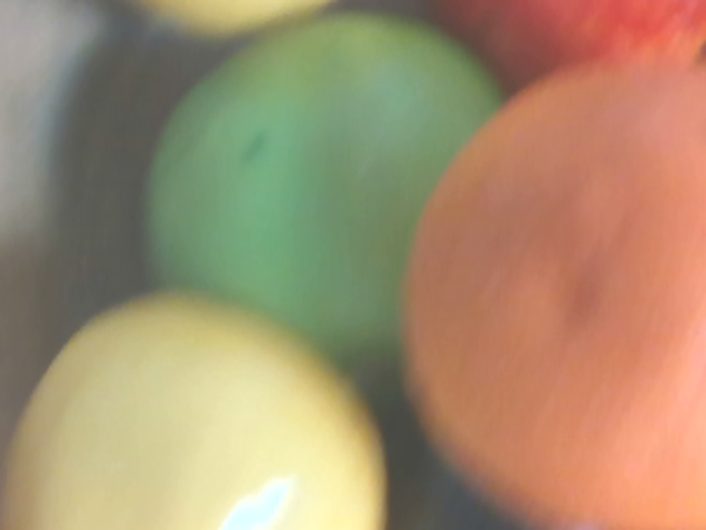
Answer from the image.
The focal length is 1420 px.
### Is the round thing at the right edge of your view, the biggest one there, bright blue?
No, the big round thing at the right is orange, not blue.

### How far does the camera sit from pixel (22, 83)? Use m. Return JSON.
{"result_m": 0.290}

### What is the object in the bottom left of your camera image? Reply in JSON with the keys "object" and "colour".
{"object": "smooth rounded fruit-like item", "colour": "pale yellow"}

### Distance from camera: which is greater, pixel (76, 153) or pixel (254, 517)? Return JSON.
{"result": "pixel (76, 153)"}

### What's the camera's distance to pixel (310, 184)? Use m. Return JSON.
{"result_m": 0.256}

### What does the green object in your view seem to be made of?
It looks like either real fruit or a plastic imitation, but the picture is too blurry to be sure.

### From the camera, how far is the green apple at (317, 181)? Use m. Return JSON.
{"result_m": 0.256}

